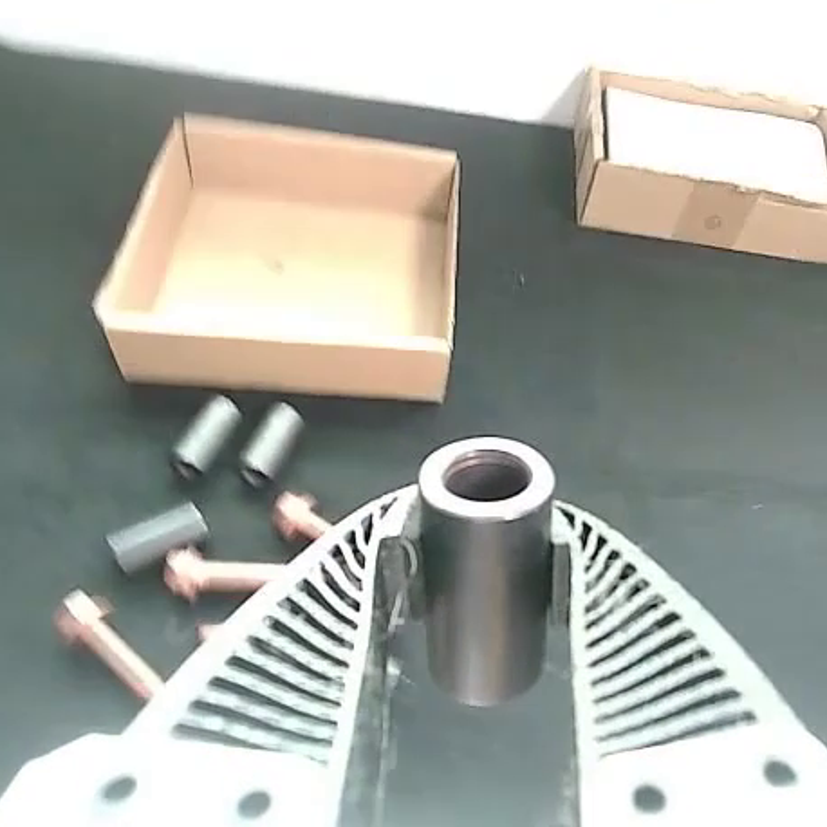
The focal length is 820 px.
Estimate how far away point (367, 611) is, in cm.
10.2
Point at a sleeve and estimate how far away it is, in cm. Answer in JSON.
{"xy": [481, 584], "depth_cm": 11.9}
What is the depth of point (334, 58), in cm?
55.9
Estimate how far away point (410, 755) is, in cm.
31.6
